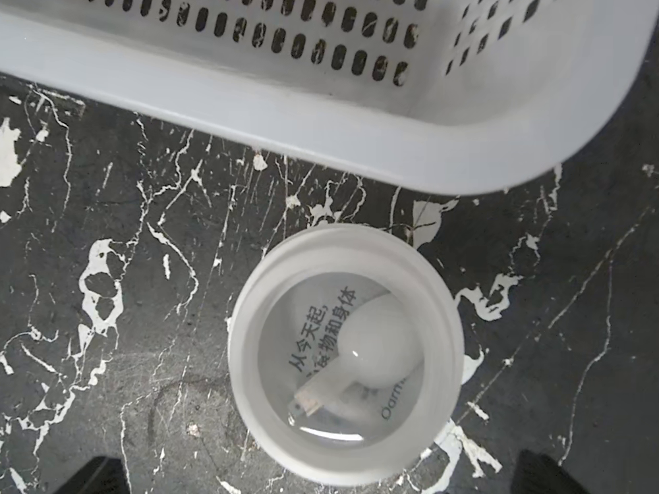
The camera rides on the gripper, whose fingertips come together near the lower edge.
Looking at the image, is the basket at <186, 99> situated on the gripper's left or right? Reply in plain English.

Relative to my fingers, the basket at <186, 99> is on my left.

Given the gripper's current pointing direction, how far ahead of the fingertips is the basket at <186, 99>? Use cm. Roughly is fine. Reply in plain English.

In the pointing direction, the distance still to close between the jaws and the basket at <186, 99> is 4 cm.

